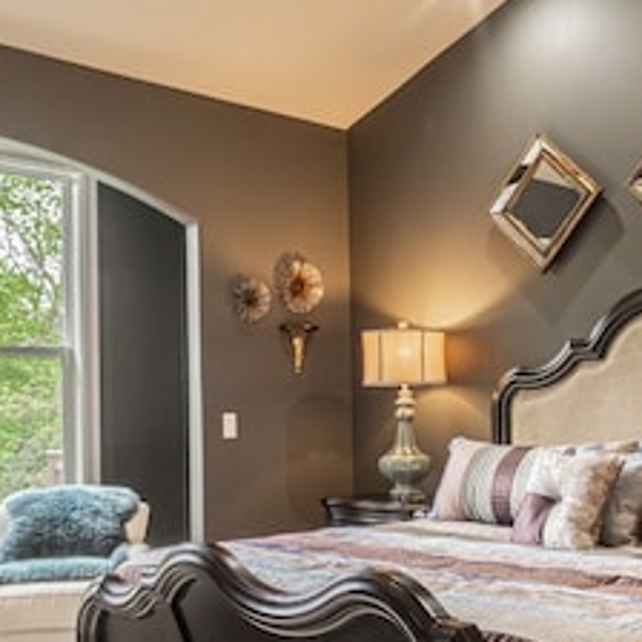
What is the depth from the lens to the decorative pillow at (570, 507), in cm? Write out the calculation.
Edges: (577, 451), (577, 550)
Actual span across the view ≈ 30.8 cm
Apparent span = 550 − 451 = 99 px
Focal length ≈ 1010 px
Depth = focal length × actual span / apparent span = 1010 × 30.8 / 99 = 314.2 cm
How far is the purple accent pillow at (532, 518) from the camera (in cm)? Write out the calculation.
Edges: (542, 494), (523, 543)
Actual span across the view ≈ 16.9 cm
Apparent span = √((542 − 523)² + (543 − 494)²) = 53 px
Depth = focal length × actual span / apparent span = 1010 × 16.9 / 53 = 322.1 cm
